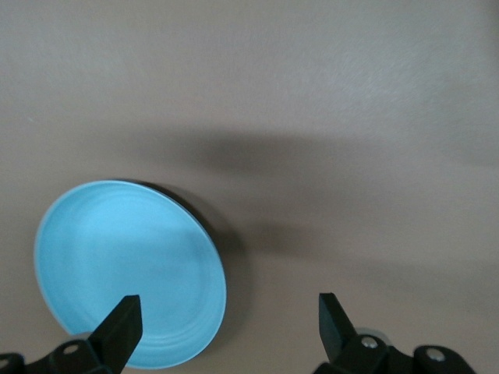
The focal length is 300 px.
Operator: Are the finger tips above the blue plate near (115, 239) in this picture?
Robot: no
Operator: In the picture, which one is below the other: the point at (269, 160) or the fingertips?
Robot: the fingertips
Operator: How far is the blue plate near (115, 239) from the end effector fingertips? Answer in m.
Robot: 0.196
